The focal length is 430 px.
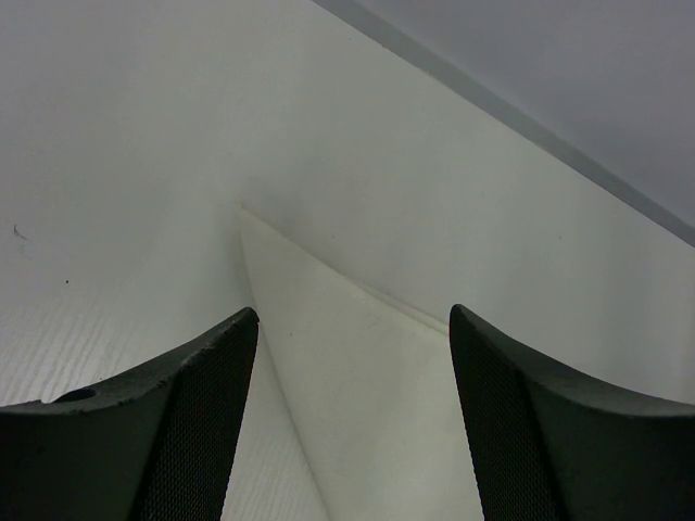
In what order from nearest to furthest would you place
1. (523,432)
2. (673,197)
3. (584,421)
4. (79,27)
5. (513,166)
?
1. (584,421)
2. (523,432)
3. (79,27)
4. (513,166)
5. (673,197)

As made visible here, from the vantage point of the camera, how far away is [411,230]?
309 millimetres

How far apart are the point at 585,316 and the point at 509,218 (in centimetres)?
11.1

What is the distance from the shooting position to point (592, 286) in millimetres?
370

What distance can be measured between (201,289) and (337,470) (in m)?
0.140

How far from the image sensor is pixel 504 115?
0.374m

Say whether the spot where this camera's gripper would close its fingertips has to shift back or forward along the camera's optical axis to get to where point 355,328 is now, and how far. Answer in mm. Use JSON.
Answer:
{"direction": "forward", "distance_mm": 133}

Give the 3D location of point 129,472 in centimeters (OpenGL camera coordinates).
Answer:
(-3.5, -3.3, -6.6)

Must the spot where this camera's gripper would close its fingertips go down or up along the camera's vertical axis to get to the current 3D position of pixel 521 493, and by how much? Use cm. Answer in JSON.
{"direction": "down", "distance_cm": 2.8}

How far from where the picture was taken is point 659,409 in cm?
6.2

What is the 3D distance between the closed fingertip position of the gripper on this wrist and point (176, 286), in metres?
0.139

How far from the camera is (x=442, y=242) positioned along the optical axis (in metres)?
0.318

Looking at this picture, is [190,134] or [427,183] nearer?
[190,134]

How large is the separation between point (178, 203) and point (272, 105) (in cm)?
9.0

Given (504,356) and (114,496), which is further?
(504,356)

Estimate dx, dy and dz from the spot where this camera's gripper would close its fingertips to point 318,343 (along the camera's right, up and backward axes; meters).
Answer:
(-0.021, -0.033, -0.123)

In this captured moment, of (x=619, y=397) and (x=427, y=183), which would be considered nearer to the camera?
(x=619, y=397)

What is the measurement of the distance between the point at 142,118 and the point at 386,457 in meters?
0.260

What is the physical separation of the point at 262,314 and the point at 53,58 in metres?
0.187

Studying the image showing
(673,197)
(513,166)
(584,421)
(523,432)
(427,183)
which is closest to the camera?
(584,421)

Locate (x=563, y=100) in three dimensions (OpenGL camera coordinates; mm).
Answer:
(179, 139, -361)

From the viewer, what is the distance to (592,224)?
381mm

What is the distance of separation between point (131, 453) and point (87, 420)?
1.4 centimetres

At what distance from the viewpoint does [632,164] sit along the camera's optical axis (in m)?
0.404

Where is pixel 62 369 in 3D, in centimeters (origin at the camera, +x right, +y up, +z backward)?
(-15.1, -5.5, -21.9)

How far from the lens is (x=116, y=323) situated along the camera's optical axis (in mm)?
231

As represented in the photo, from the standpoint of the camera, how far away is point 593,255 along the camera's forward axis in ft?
1.233
